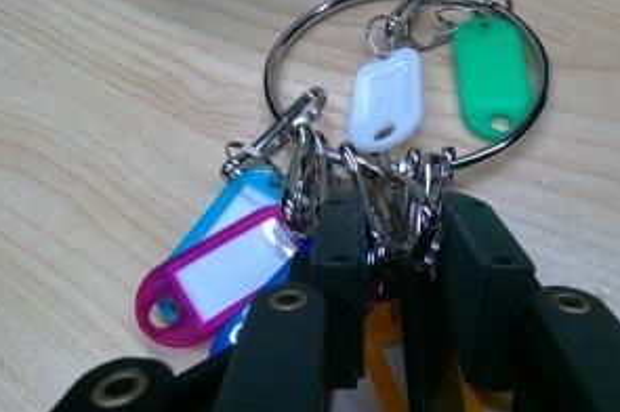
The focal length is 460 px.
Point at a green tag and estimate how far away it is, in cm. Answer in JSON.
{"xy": [490, 59], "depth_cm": 14.4}
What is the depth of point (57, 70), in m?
0.16
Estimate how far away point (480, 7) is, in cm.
16.0
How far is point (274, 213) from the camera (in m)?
0.10
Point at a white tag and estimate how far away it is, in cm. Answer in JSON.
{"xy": [389, 108], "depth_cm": 13.5}
